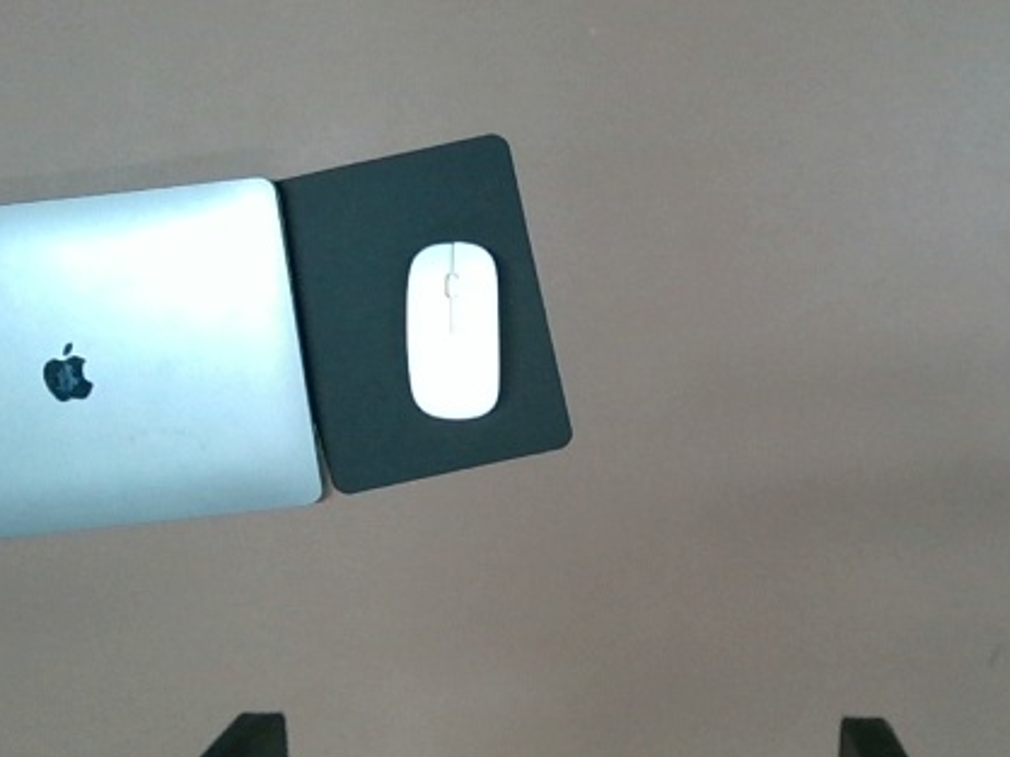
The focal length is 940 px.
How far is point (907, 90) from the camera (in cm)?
60.5
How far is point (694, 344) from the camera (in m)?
0.622
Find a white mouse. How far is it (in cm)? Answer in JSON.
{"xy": [455, 293], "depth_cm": 59.2}
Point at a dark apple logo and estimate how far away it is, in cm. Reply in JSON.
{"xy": [64, 376], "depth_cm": 59.6}
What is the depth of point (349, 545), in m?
0.630
